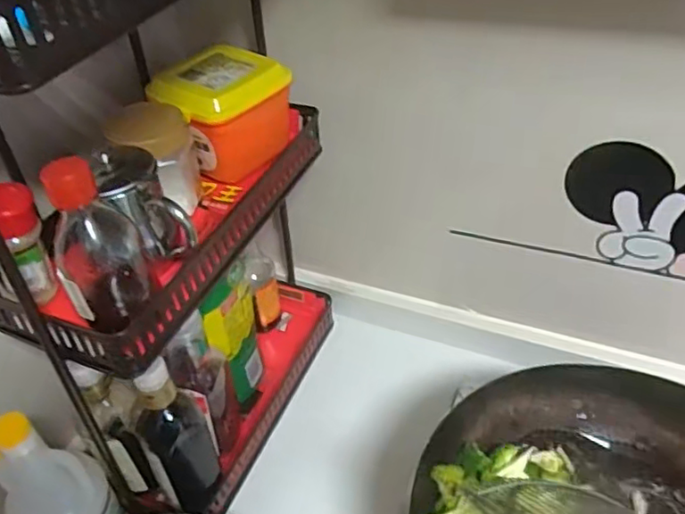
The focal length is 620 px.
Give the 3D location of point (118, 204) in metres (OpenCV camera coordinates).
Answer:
(-0.173, -0.040, 0.468)

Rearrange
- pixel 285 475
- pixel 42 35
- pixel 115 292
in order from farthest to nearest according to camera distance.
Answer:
1. pixel 285 475
2. pixel 115 292
3. pixel 42 35

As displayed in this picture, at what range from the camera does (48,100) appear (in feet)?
1.79

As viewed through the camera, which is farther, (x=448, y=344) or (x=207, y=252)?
(x=448, y=344)

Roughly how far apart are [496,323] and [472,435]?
0.24 m

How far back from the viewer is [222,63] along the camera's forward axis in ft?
1.97

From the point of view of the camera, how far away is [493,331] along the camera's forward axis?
2.567 ft

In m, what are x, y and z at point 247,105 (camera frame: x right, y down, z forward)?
(-0.088, -0.140, 0.567)

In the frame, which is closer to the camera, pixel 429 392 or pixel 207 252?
pixel 207 252

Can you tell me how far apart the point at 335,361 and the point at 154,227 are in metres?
0.38

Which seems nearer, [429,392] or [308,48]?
[308,48]

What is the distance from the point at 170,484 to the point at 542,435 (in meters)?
0.36

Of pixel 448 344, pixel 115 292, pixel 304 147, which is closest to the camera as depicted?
pixel 115 292

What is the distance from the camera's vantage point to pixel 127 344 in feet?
1.44

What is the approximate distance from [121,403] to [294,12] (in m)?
0.45

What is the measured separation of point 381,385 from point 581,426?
0.25 meters

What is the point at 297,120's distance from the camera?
2.150 feet

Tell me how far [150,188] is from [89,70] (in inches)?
6.61

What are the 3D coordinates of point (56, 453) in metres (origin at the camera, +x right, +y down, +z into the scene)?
(-0.245, 0.169, 0.518)

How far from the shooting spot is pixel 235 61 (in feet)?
1.99

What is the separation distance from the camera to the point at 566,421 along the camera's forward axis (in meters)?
0.61

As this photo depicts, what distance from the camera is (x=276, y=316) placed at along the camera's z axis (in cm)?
84.9

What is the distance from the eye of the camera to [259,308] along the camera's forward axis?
829mm
